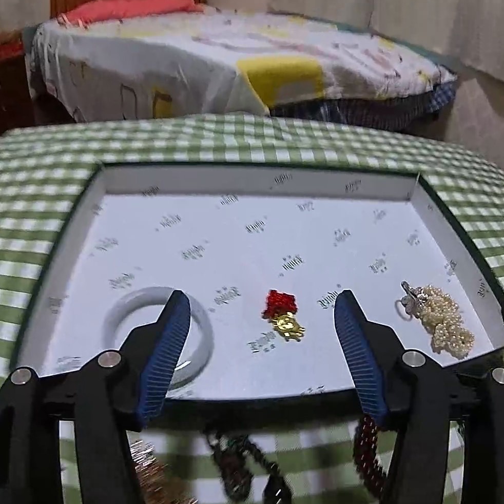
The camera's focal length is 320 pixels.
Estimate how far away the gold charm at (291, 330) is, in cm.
21.0
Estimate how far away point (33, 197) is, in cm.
27.6
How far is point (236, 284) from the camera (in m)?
0.23
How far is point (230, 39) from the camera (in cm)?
70.4
